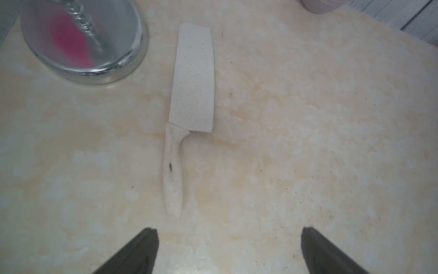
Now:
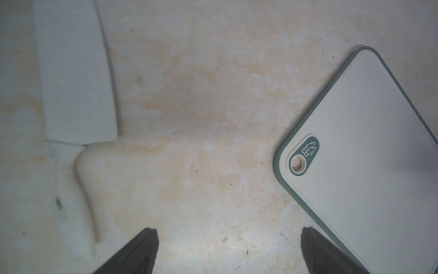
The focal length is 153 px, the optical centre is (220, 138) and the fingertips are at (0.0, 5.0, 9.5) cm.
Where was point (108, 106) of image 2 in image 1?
[209, 108]
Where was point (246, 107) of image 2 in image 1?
[304, 129]
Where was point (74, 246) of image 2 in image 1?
[172, 204]
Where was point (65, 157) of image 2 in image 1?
[178, 136]
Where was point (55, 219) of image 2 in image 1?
[165, 179]
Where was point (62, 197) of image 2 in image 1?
[172, 163]
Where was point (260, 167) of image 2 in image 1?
[311, 180]
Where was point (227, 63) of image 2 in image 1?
[292, 94]
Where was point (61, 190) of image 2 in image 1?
[172, 158]
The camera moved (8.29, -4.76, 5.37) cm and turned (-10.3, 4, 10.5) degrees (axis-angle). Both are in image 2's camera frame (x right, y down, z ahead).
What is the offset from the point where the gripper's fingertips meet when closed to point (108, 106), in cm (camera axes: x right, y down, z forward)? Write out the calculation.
In image 1: (209, 108)
Lens distortion: small
Without the rotation = (209, 108) rotated by (10.3, -4, -10.5) degrees = (189, 82)
Shift in x = 189 − 108 = 81 px
Pixels from centre = 189 − 220 = -31 px
Depth = (focal length × move right − pixels from centre × move ahead) / shift = (153 × 8.29 − (-31) × 5.37) / 81 = (1268.37 − (-166.47)) / 81 = 1434.84 / 81 = 17.7 cm
Right of the camera ≈ -12.9 cm
Down from the camera ≈ -3.5 cm
From the fingertips = (right, down, depth) − fingertips = (-12.9, -3.5, 17.7) − (0.0, 5.0, 9.5) = (-12.9, -8.5, 8.2) cm
Between the fingers? no
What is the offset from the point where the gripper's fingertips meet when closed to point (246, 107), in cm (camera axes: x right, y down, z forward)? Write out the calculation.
In image 1: (304, 129)
Lens distortion: small
Without the rotation = (304, 129) rotated by (10.3, -4, -10.5) degrees = (288, 87)
Shift in x = 288 − 246 = 42 px
Pixels from centre = 288 − 220 = 68 px
Depth = (focal length × move right − pixels from centre × move ahead) / shift = (153 × 8.29 − 68 × 5.37) / 42 = (1268.37 − 365.16) / 42 = 903.21 / 42 = 21.5 cm
Right of the camera ≈ 3.7 cm
Down from the camera ≈ -4.1 cm
From the fingertips = (right, down, depth) − fingertips = (3.7, -4.1, 21.5) − (0.0, 5.0, 9.5) = (3.7, -9.1, 12.0) cm
Between the fingers? no
